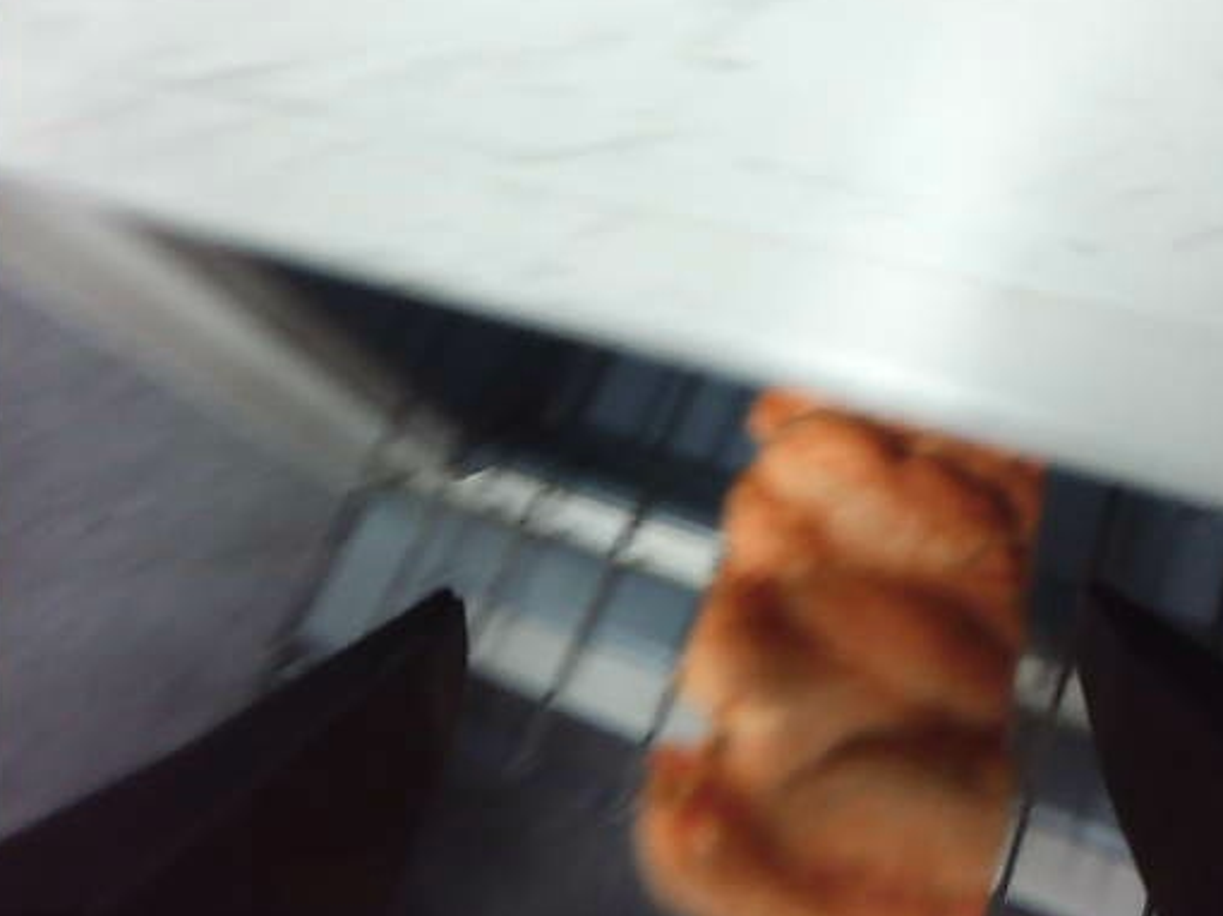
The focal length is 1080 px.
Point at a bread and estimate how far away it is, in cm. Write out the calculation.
Location: (857, 665)
Edge pixels: (686, 646), (1007, 737)
Apparent span = sqrt((1007 - 686)^2 + (737 - 646)^2) = 334 px
Real span ≈ 5.1 cm
Depth = focal length * real span / apparent span = 1080 * 5.1 / 334 = 16.5 cm
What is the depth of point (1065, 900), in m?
0.245
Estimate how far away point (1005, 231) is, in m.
0.093
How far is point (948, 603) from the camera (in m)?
0.166
